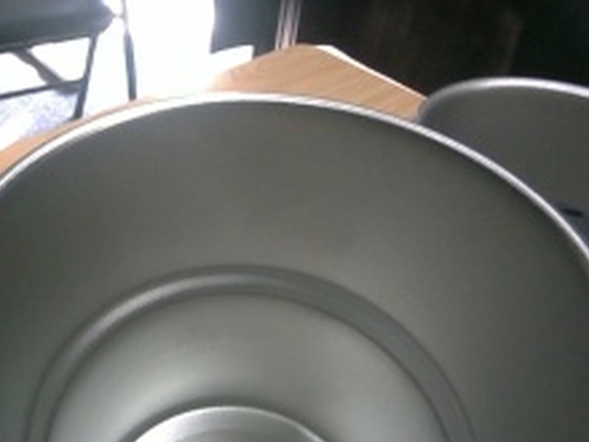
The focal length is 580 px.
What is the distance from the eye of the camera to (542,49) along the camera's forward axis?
1.21 metres

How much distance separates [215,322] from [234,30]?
4.736 ft

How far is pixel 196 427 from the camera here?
107 mm

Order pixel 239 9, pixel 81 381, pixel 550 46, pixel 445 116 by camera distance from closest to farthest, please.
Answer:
pixel 81 381 → pixel 445 116 → pixel 550 46 → pixel 239 9

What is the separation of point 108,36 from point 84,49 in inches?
5.31

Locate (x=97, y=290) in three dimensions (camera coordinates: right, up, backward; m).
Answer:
(-0.031, -0.011, -0.089)

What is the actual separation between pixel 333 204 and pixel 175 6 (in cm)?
220.1

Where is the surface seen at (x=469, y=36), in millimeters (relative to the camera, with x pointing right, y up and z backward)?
(370, 400, -1320)

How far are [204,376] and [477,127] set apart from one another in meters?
0.12

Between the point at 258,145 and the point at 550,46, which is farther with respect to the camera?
the point at 550,46

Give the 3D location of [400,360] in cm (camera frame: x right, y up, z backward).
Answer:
(1.7, -2.3, -10.0)

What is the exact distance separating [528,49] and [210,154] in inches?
50.18

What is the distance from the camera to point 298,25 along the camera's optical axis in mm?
1493

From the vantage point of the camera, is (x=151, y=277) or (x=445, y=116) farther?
(x=445, y=116)

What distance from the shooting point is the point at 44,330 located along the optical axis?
0.266 ft

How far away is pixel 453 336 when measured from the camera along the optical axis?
0.303 feet

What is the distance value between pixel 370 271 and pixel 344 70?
18.19 inches

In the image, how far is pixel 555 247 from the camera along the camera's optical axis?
80 mm

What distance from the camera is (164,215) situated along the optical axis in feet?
0.31

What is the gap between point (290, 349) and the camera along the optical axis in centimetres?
10.6

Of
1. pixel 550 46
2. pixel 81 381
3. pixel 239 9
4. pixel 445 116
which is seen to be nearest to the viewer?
pixel 81 381

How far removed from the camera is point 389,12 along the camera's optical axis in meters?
1.46
